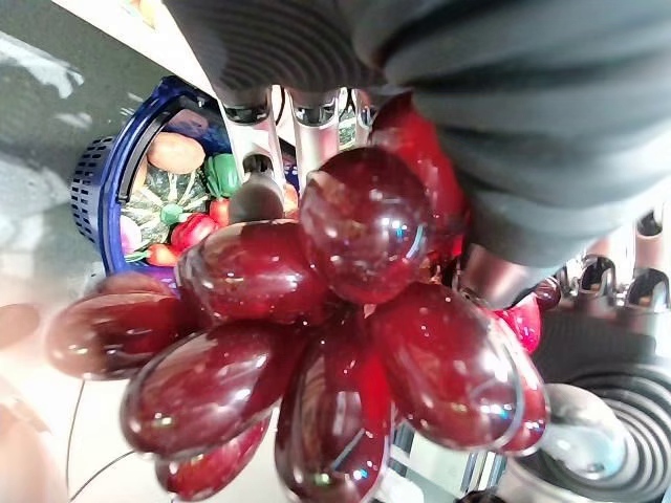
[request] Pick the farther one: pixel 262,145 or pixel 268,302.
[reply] pixel 262,145
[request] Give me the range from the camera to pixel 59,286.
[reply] approx. 675 mm
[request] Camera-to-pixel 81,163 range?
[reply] approx. 583 mm
